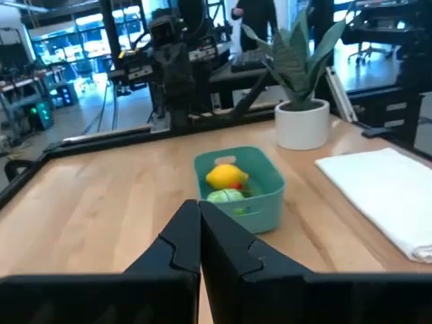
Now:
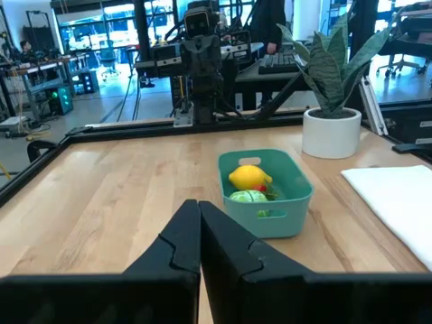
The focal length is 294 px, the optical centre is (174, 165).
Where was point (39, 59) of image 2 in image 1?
[14, 76]
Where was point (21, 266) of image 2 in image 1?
hidden
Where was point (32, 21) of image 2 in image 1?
[3, 38]
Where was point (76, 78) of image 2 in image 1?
[54, 91]
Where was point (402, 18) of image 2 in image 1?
[363, 7]
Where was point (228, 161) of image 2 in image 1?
[203, 162]
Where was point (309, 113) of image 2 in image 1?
[280, 107]
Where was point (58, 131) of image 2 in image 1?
[38, 147]
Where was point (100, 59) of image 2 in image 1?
[77, 70]
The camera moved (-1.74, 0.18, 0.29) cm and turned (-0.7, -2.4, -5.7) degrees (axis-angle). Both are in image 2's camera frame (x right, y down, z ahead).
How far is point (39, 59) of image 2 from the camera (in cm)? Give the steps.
In image 1: (14, 76)
Lens distortion: small
With the camera's turn undone = (14, 76) rotated by (0.7, 2.4, 5.7) degrees = (39, 59)
Disparity in x = 39 - 39 = 0 px, too small to triangulate
Depth by eye ≈ 427.8 cm
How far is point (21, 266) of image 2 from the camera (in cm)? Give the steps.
In image 1: hidden, so can't triangulate
Depth by eye ≈ 35.7 cm
